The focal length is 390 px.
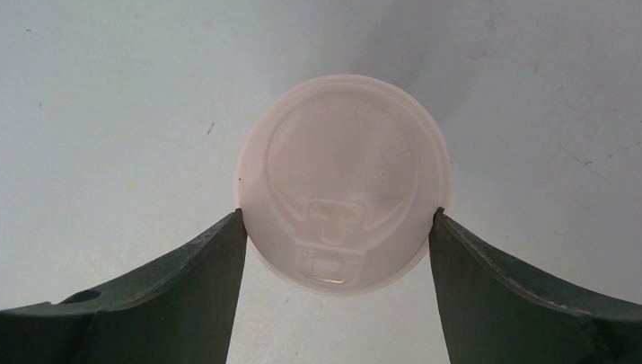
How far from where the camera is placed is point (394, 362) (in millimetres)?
308

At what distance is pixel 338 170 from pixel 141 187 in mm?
212

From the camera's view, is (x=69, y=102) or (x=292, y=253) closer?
(x=292, y=253)

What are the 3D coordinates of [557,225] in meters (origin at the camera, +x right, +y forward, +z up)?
(0.195, 0.307, -0.035)

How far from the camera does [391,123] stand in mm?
143

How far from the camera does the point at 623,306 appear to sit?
0.066 meters

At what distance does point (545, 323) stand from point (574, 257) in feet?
0.988

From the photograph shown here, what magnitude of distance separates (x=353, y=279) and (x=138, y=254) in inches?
8.59

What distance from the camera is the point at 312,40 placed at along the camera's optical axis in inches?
11.84

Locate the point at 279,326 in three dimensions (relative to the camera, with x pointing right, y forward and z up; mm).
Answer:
(-32, 306, -113)

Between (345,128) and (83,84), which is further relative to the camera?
(83,84)

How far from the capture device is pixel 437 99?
30.3cm

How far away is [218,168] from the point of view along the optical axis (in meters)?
0.303

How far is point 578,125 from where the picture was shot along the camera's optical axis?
30.5cm

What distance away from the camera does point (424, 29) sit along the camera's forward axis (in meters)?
0.301

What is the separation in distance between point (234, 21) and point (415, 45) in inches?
5.59

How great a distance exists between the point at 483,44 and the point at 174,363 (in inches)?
12.19

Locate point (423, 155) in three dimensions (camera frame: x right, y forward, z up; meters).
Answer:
(0.038, 0.142, 0.010)

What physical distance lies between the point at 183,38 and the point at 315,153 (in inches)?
8.23

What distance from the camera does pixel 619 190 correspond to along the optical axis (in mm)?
307
